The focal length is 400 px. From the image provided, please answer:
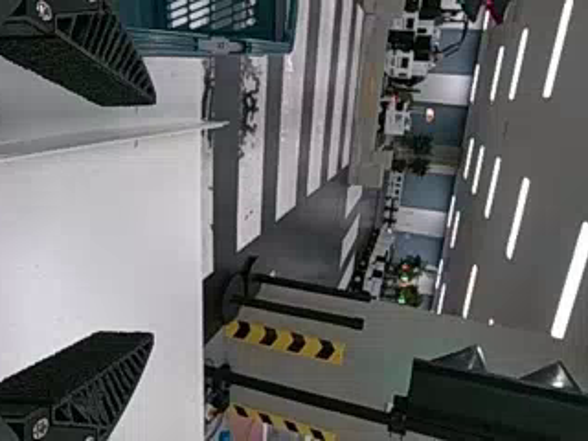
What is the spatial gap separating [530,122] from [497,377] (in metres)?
5.73

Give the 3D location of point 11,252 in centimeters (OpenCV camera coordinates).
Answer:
(-23.1, 2.6, 32.9)

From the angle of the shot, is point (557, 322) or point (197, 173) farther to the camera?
point (557, 322)

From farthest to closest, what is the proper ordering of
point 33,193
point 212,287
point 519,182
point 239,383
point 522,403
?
point 519,182, point 212,287, point 239,383, point 522,403, point 33,193

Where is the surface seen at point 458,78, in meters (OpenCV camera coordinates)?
(5.655, -4.903, 13.473)

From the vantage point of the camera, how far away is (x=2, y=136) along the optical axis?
31.0 cm

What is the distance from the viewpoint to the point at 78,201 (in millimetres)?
386

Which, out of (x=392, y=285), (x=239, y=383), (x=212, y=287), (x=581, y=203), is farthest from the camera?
(x=392, y=285)

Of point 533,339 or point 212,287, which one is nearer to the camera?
point 212,287

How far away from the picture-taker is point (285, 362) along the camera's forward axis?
2611 millimetres

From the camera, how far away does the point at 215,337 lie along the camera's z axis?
8.393ft

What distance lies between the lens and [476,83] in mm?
12824

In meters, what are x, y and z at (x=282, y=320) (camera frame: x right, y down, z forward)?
(-0.080, 0.689, 2.746)

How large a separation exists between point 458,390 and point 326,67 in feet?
11.25

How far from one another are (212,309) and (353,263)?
23.141 feet

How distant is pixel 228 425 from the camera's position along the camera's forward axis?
113.83 inches

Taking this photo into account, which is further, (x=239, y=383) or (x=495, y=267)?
(x=495, y=267)

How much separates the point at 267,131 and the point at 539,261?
385.6cm

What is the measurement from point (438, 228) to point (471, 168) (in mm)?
3768

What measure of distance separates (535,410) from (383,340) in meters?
1.18

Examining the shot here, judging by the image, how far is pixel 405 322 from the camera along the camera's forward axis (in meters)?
2.88

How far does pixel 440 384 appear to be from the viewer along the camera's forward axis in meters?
1.61

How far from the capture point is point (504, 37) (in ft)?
30.36
